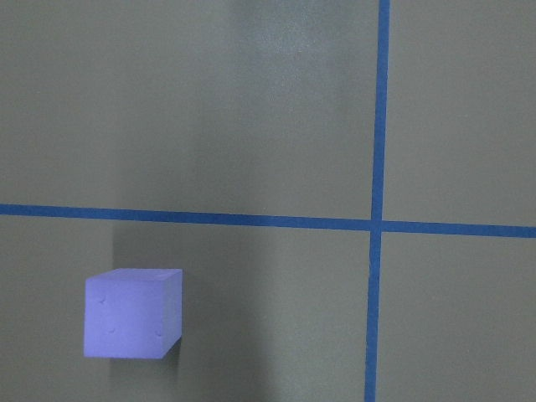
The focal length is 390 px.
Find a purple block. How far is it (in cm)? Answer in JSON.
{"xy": [133, 311], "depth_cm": 29.5}
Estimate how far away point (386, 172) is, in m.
0.356
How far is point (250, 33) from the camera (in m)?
0.362
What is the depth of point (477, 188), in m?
0.353
